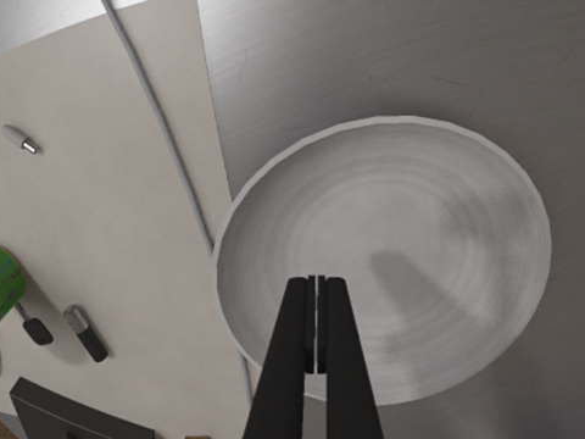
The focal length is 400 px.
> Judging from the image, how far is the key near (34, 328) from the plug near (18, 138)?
17.4 centimetres
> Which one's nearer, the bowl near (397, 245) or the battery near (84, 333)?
the bowl
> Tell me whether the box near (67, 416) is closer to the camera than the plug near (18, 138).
no
